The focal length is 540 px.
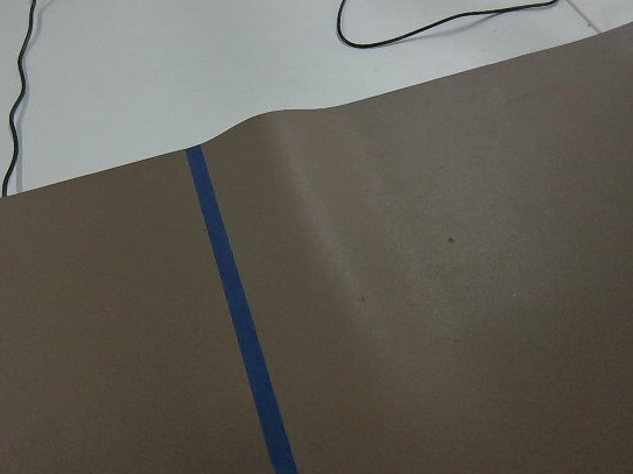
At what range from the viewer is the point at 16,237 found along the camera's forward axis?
31.0cm

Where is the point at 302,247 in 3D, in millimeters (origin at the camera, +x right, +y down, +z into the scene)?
(-8, 6, 301)

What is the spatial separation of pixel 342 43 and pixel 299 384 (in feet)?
1.295

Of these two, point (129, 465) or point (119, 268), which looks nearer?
point (129, 465)

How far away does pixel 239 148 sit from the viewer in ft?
1.105

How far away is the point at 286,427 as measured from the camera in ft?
0.827

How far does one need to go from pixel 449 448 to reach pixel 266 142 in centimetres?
20.1

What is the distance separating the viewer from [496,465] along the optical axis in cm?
24.2

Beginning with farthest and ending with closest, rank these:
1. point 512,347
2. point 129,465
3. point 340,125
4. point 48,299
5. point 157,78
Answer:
point 157,78 → point 340,125 → point 48,299 → point 512,347 → point 129,465

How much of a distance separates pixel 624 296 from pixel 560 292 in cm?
3.1

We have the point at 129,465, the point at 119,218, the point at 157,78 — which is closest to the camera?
the point at 129,465

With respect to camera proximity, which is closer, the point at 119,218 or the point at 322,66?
the point at 119,218

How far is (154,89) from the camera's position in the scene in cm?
52.1

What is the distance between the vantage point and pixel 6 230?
1.026 feet

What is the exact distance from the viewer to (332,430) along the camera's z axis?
0.251 m

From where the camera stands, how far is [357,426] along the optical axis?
0.826 feet

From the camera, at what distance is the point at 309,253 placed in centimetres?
29.9

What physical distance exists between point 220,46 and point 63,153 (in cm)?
19.1

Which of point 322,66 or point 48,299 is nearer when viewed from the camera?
point 48,299

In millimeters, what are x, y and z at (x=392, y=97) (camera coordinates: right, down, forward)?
(50, -92, 358)

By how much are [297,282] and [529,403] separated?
0.126 meters

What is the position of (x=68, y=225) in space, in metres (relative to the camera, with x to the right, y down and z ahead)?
(-0.145, -0.007, 0.313)

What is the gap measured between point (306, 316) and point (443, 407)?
0.079 m
